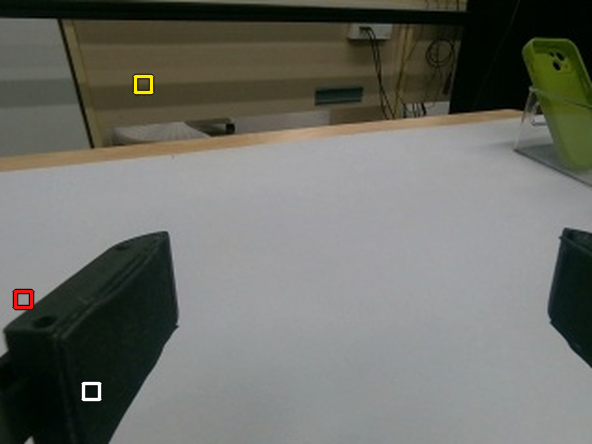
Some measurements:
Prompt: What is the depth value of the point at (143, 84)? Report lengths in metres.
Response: 1.351

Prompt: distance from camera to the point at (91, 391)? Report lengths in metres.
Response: 0.064

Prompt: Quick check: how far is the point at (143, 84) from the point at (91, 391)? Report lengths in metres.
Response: 1.451

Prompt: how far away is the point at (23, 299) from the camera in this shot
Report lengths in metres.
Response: 0.235

